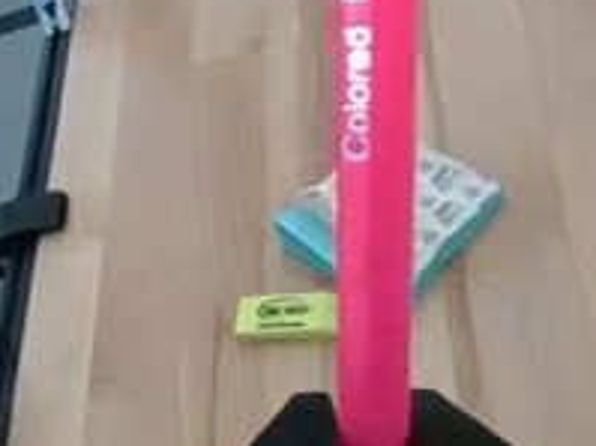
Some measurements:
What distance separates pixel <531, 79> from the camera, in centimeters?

approximately 47.1 cm

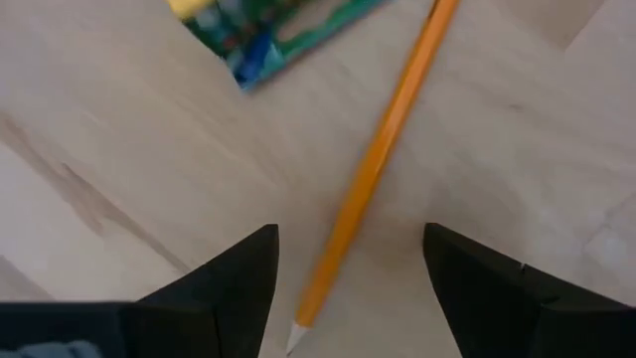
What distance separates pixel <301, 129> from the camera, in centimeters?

approximately 11.4 cm

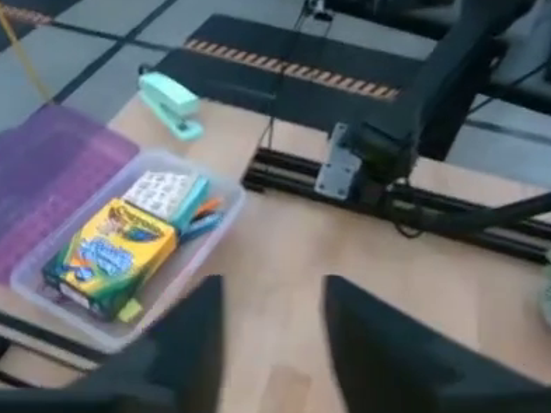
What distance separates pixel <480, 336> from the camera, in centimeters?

approximately 59.8 cm

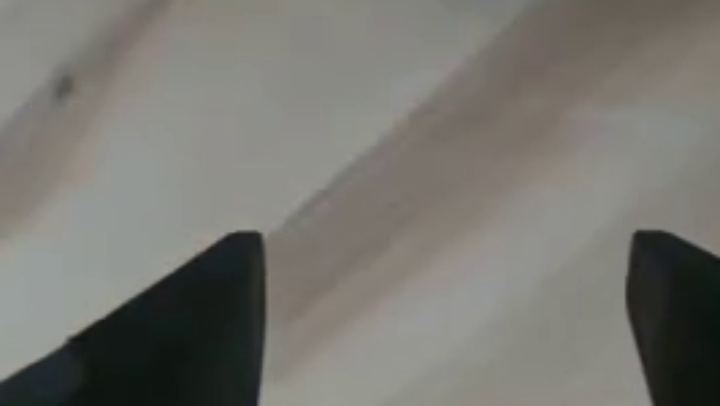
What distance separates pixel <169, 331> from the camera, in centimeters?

approximately 7.9 cm

